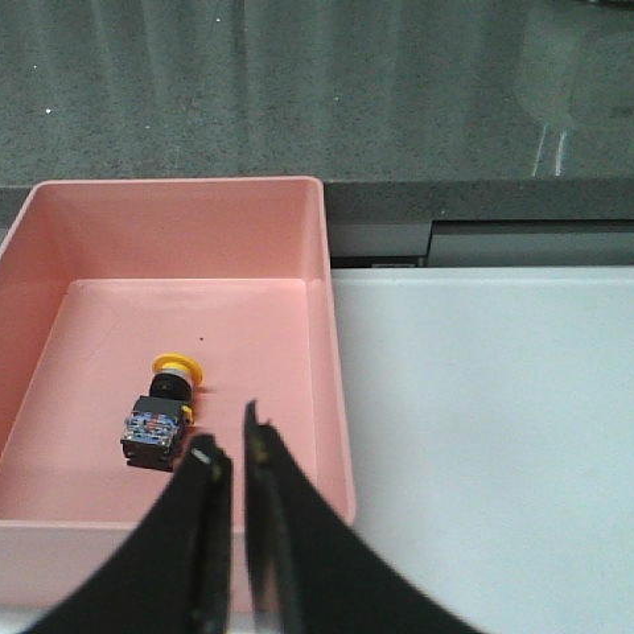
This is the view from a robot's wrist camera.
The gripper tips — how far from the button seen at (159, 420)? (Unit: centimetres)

approx. 32.3 cm

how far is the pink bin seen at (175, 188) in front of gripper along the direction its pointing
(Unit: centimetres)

approx. 43.9 cm

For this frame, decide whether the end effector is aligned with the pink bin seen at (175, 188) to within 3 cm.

nope

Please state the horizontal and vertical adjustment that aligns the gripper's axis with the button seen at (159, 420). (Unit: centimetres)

left: 4.8 cm, down: 15.5 cm

